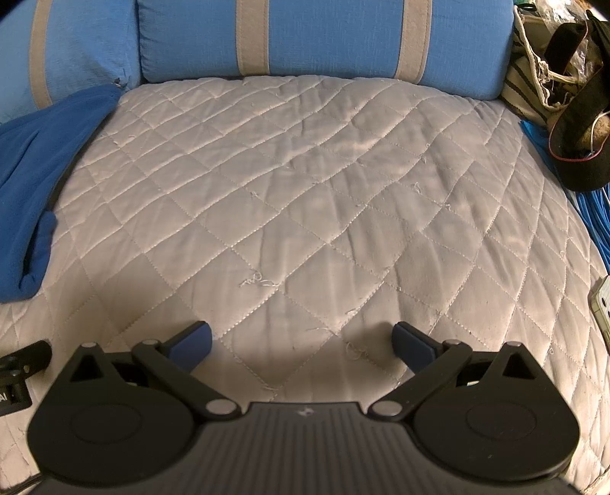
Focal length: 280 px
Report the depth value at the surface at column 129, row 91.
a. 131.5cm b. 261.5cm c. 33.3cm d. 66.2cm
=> c
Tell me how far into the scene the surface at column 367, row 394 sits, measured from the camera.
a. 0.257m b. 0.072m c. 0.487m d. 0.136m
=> d
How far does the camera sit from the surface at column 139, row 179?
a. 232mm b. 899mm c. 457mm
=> a
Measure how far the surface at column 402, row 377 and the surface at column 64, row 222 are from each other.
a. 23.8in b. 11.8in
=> b
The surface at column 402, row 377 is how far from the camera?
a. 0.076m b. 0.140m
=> b
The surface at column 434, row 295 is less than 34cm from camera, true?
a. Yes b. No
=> a
